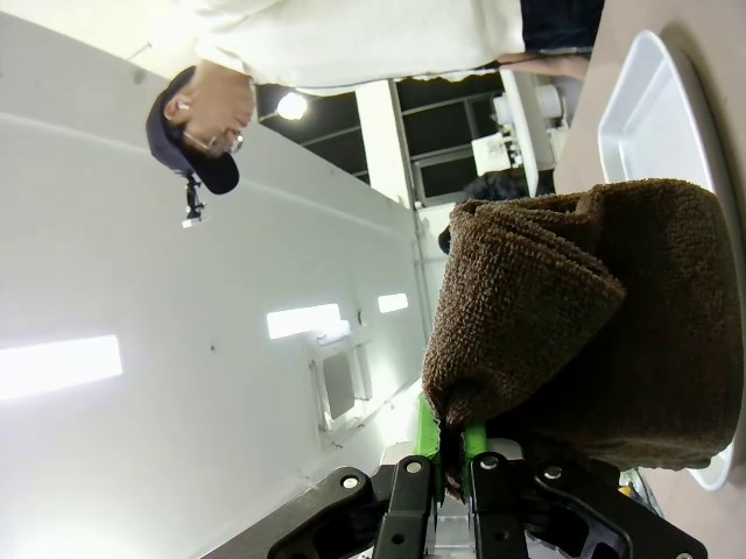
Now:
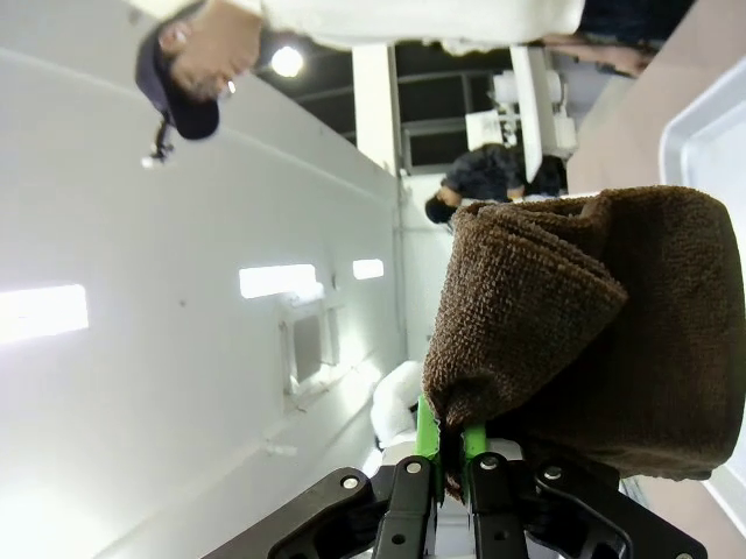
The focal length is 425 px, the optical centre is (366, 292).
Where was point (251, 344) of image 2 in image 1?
[282, 383]
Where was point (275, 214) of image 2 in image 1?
[295, 257]
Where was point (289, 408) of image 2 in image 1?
[325, 444]
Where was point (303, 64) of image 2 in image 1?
[307, 108]
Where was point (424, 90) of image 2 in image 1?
[429, 120]
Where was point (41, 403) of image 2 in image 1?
[82, 447]
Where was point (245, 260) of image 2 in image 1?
[271, 304]
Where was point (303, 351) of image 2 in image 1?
[335, 387]
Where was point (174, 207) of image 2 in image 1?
[197, 258]
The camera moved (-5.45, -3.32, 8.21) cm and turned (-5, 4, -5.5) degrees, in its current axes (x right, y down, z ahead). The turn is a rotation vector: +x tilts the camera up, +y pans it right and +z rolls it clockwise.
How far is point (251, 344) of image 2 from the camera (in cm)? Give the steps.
In image 1: (282, 383)
Lens distortion: small
With the camera's turn undone = (282, 383) rotated by (5, -4, 5.5) degrees = (245, 336)
Parallax in y = 336 - 344 = -8 px, too small to triangulate
Estimated depth ~ 266.7 cm
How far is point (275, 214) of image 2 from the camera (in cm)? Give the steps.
In image 1: (295, 257)
Lens distortion: small
With the camera's turn undone = (295, 257) rotated by (5, -4, 5.5) degrees = (269, 210)
Parallax in x = 269 - 275 = -6 px, too small to triangulate
Estimated depth ~ 301.8 cm
